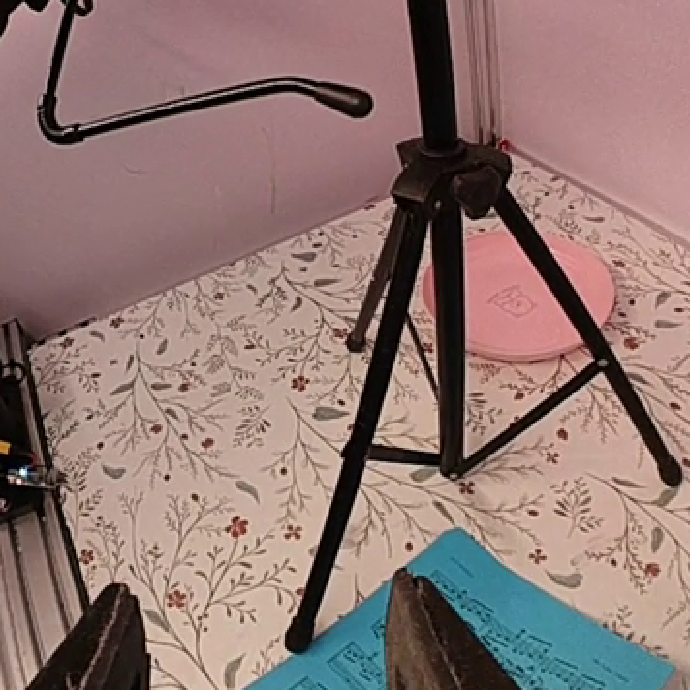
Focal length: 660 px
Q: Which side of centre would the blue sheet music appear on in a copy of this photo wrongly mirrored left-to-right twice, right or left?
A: right
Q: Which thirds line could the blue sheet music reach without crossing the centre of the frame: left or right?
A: right
